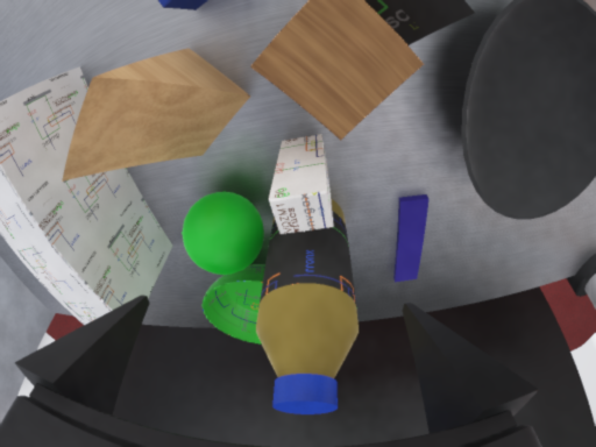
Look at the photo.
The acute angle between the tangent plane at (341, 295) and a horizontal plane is 90 deg.
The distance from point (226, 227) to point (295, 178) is 56 mm.
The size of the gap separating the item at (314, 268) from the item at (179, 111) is 66 mm.
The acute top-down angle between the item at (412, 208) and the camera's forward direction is 14 deg.
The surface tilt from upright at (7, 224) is 90 deg.
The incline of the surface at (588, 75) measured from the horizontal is 36 deg.
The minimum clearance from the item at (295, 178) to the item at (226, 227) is 29 mm.
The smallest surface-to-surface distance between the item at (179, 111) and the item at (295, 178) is 34 mm.
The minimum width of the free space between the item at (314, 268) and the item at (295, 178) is 21 mm.
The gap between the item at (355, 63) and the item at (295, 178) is 17 mm.
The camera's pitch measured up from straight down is 39 deg.
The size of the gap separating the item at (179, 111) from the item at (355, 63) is 25 mm.
